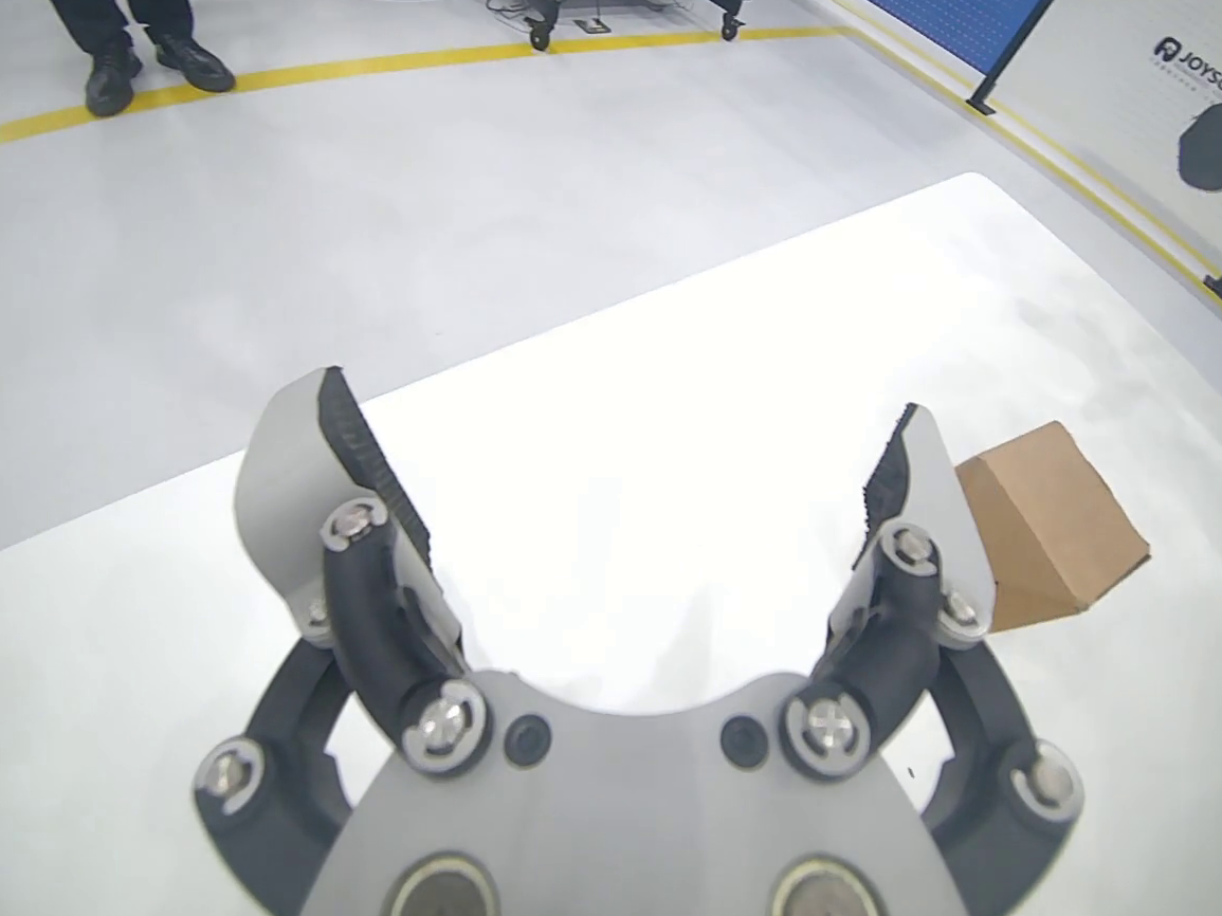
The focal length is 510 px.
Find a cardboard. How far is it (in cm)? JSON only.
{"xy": [1060, 544], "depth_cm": 23.6}
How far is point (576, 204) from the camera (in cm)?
135.9
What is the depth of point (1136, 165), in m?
2.168
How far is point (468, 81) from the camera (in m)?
1.581
